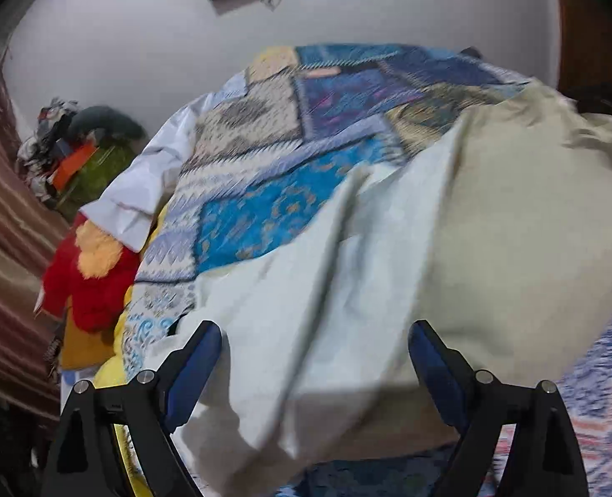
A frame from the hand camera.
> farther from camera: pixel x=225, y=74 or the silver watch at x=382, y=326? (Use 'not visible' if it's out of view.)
not visible
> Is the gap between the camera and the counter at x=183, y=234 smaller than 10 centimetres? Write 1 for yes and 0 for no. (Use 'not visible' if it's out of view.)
not visible
